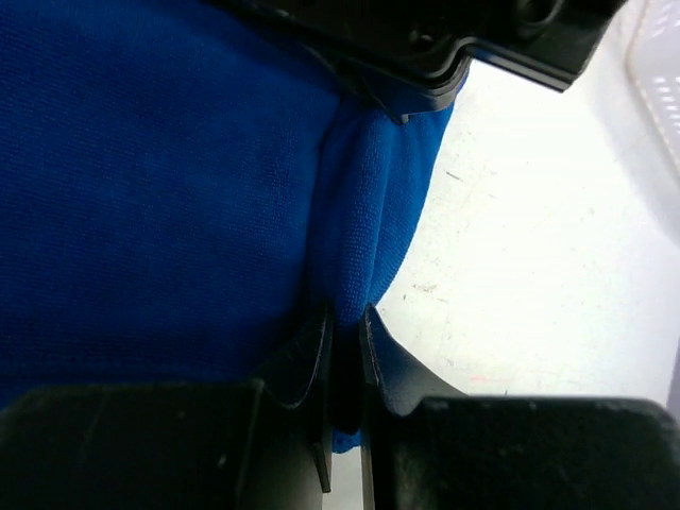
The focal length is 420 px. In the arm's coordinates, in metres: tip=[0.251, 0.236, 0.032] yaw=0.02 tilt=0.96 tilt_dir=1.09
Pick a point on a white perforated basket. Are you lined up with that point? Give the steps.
White perforated basket: pixel (655, 48)
Going straight down, the gripper lands at: (312, 302)
Gap right in the image ≈ 0.260 m
Gap up in the image ≈ 0.155 m
Image right, in the arm's axes = (cos(yaw), sin(yaw)) = (cos(0.02), sin(0.02)) = (1.000, 0.020)
Image up, in the arm's axes = (-sin(yaw), cos(yaw)) = (-0.020, 1.000)
Move = gap right · image right + gap up · image up = 0.260 · (1.000, 0.020) + 0.155 · (-0.020, 1.000) = (0.257, 0.160) m
New position = tip + move = (0.251, 0.236) + (0.257, 0.160) = (0.508, 0.396) m
Distance to move = √(0.257² + 0.160²) = 0.303 m
Lined up (within 0.02 m)? 0.303 ≥ 0.02, so no
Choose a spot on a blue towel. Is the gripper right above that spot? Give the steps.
Blue towel: pixel (199, 188)
Going straight down, the gripper lands at: (312, 302)
Gap right in the image ≈ -0.045 m
Gap up in the image ≈ 0.043 m
Image right, in the arm's axes = (cos(yaw), sin(yaw)) = (cos(0.02), sin(0.02)) = (1.000, 0.020)
Image up, in the arm's axes = (-sin(yaw), cos(yaw)) = (-0.020, 1.000)
Move = gap right · image right + gap up · image up = -0.045 · (1.000, 0.020) + 0.043 · (-0.020, 1.000) = (-0.046, 0.042) m
New position = tip + move = (0.251, 0.236) + (-0.046, 0.042) = (0.205, 0.278) m
Distance to move = √((-0.046)² + 0.042²) = 0.062 m
Lined up (within 0.02 m)? 0.062 ≥ 0.02, so no
